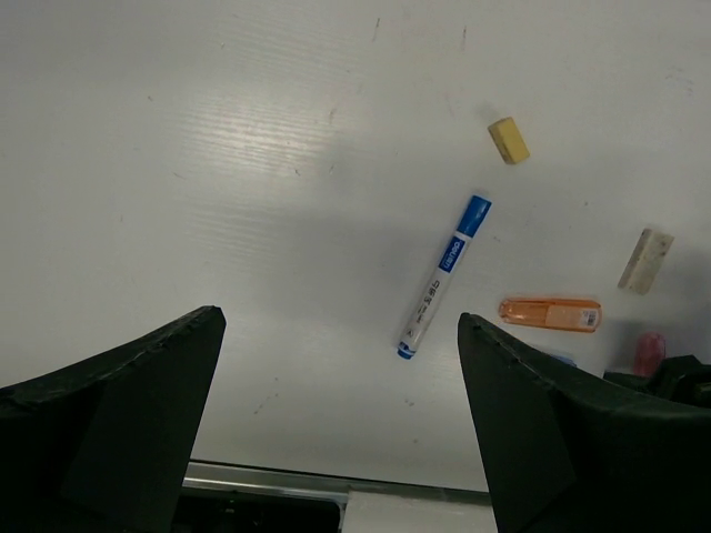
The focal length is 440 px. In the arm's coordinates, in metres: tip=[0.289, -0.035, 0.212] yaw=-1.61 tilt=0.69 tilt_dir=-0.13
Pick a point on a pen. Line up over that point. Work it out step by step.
Pen: at (444, 278)
Going straight down, the gripper lands at: (329, 241)
Gap right in the image ≈ 0.091 m
Gap up in the image ≈ -0.027 m
Image right, in the arm's axes = (cos(yaw), sin(yaw)) = (cos(-1.61), sin(-1.61)) = (-0.039, -0.999)
Image up, in the arm's axes = (-sin(yaw), cos(yaw)) = (0.999, -0.039)
Move = gap right · image right + gap up · image up = 0.091 · (-0.039, -0.999) + (-0.027) · (0.999, -0.039) = (-0.031, -0.090) m
Target = tip + move = (0.289, -0.035) + (-0.031, -0.090) = (0.258, -0.125) m
Distance to move = √((-0.031)² + (-0.090)²) = 0.095 m
Lined up before the move (within 0.02 m)? 0.095 ≥ 0.02, so no
